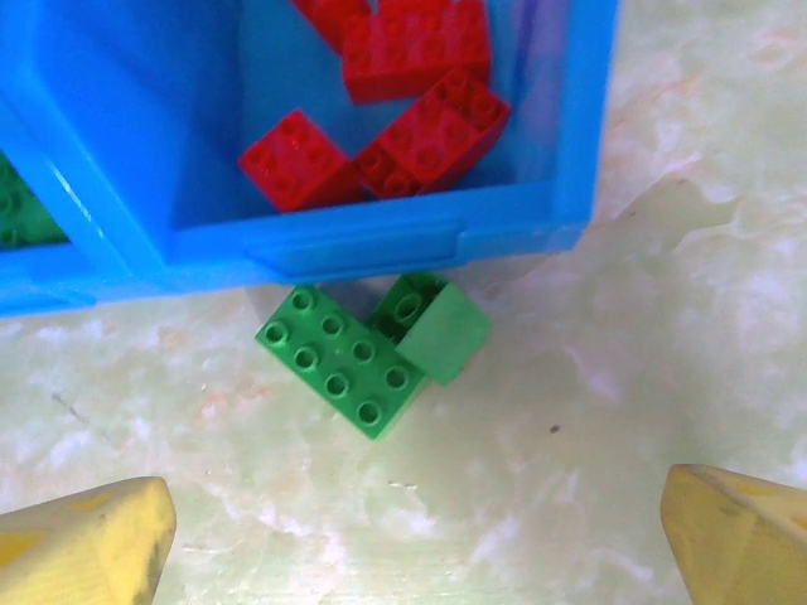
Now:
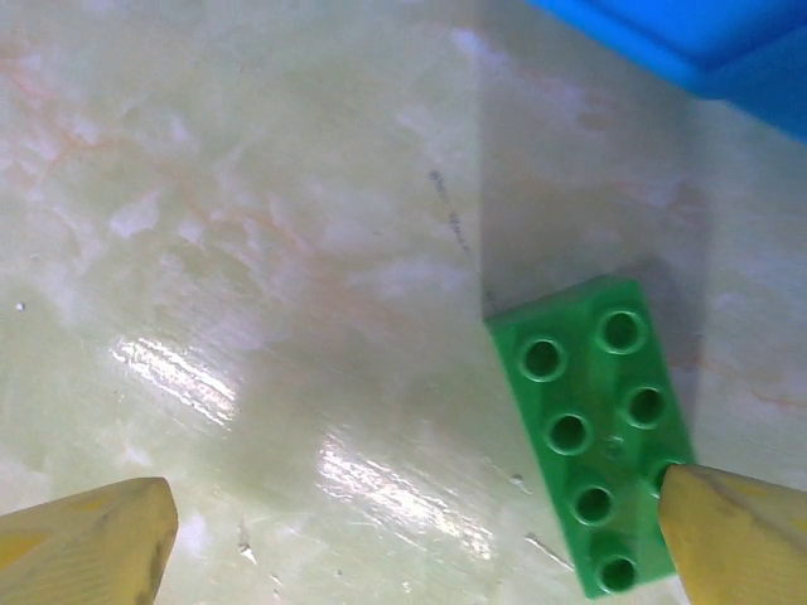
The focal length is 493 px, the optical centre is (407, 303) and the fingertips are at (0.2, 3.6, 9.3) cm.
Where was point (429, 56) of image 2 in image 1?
[30, 348]
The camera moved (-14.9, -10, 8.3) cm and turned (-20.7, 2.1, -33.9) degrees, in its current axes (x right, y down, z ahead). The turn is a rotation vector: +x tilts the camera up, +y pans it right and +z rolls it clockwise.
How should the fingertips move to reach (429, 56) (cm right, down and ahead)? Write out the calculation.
Same point in image 1: (30, 348)
Lens distortion: small
Without the rotation = (30, 348) rotated by (20.7, -2.1, 33.9) degrees = (54, -89)
Parallax in x = 54 - 429 = -375 px
Pixels from centre = 54 - 407 = -353 px
Depth = (focal length * move right - pixels from centre * move ahead) / parallax = (493 * (-14.9) - (-353) * 8.3) / (-375) = (-7345.7 - (-2929.9)) / (-375) = -4415.8 / (-375) = 11.8 cm
Right of the camera = (x - centre x) * depth / focal length = (429 - 407) * 11.8 / 493 = 0.5 cm
Down from the camera = (y - centre y) * depth / focal length = (56 - 303) * 11.8 / 493 = -5.9 cm
From the fingertips = (right, down, depth) - fingertips = (0.5, -5.9, 11.8) - (0.2, 3.6, 9.3) = (0.3, -9.5, 2.5) cm
Between the fingers? no
